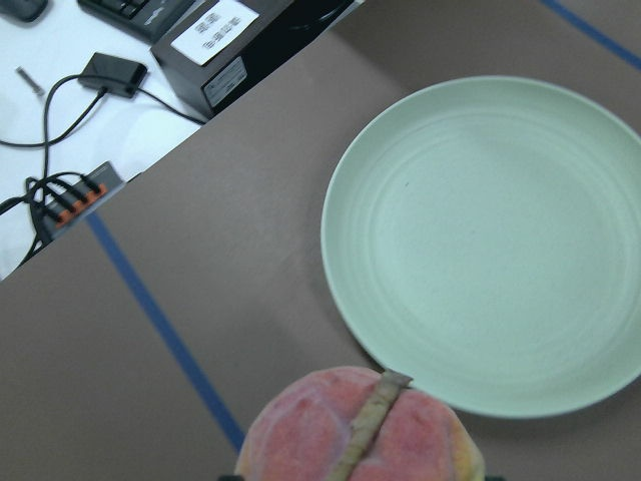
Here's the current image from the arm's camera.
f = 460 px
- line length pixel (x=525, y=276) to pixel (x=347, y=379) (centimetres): 20.5
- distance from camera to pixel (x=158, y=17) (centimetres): 55.0
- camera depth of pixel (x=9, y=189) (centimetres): 49.0
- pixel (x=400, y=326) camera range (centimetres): 29.9
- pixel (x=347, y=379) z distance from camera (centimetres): 14.8
